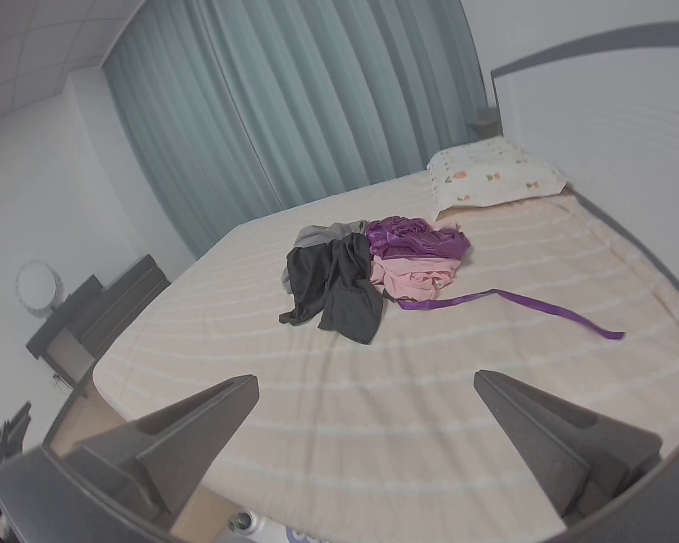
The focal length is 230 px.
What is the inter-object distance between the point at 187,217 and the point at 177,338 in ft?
7.248

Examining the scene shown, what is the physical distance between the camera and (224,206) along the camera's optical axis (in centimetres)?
216.2

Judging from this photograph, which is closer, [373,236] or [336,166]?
[373,236]

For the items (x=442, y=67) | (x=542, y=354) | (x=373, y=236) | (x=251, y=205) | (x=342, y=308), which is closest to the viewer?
(x=542, y=354)

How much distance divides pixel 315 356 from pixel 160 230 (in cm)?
292.6

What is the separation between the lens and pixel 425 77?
3.736 ft

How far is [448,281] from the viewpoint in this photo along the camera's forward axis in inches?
18.03

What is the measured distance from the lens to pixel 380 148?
4.849 feet

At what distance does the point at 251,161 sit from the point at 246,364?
1778 mm

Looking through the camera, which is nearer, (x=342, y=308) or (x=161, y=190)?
(x=342, y=308)

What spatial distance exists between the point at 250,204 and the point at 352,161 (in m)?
1.041

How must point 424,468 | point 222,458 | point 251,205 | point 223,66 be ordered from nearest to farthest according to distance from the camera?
point 424,468 → point 222,458 → point 223,66 → point 251,205

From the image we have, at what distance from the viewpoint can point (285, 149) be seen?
1662mm

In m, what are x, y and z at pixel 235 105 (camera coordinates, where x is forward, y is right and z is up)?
(1.518, -0.838, 1.282)

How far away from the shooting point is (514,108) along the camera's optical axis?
2.275 ft

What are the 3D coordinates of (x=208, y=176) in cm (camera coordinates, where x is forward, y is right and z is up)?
(199.4, -126.5, 88.2)

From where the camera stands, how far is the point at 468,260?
1.619 feet

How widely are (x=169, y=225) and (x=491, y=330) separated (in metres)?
3.258

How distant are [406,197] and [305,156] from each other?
41.34 inches

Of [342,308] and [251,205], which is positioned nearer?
[342,308]

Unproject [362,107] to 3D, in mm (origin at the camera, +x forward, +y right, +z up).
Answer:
(1338, 137, 1079)

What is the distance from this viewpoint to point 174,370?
23.33 inches

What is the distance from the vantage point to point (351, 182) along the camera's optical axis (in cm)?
168.8
